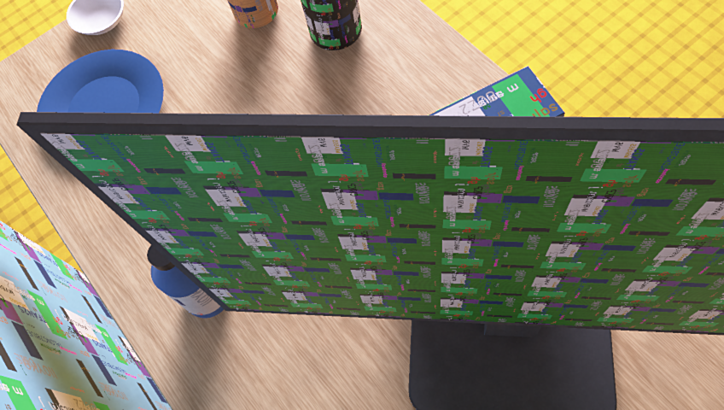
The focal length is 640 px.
Out of the spot at (202, 27) and the spot at (218, 196), the one further from the camera is the spot at (202, 27).
The range from the camera to the spot at (586, 345) is 701 mm.
Between the spot at (34, 32) and the bowl at (94, 15), the distance is 1320 mm.
The bowl at (94, 15) appears at a camera distance of 985 mm.
Relative to the spot at (368, 331), the spot at (34, 32) is further back by 1353 mm.
Measured from the camera, the spot at (278, 171) is 358 mm away.
The depth of the spot at (361, 125) is 310 mm.
